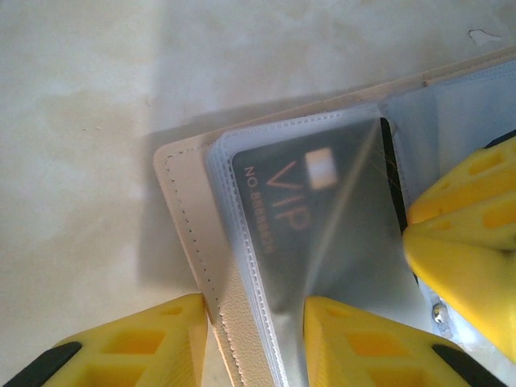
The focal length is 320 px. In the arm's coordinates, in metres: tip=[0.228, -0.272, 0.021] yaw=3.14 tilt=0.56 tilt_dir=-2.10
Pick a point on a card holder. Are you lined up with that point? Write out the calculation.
Card holder: pixel (181, 234)
Where the gripper would land: (250, 306)
Error right in the picture ≈ -0.021 m
Error up in the picture ≈ 0.022 m
Picture right, in the arm's axes = (cos(yaw), sin(yaw)) = (cos(3.14), sin(3.14)) = (-1.000, 0.002)
Picture up, in the arm's axes = (-sin(yaw), cos(yaw)) = (-0.002, -1.000)
Move = error right · picture right + error up · picture up = -0.021 · (-1.000, 0.002) + 0.022 · (-0.002, -1.000) = (0.021, -0.022) m
Goal = tip + move = (0.228, -0.272) + (0.021, -0.022) = (0.249, -0.294) m
Distance to move = √(0.021² + (-0.022)²) = 0.030 m
Lined up (within 0.02 m)? 0.030 ≥ 0.02, so no
